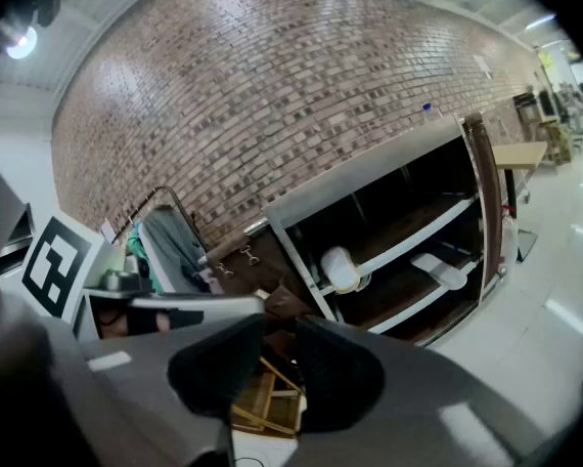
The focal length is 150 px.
Question: white slipper visible? Reply YES or NO.
Answer: YES

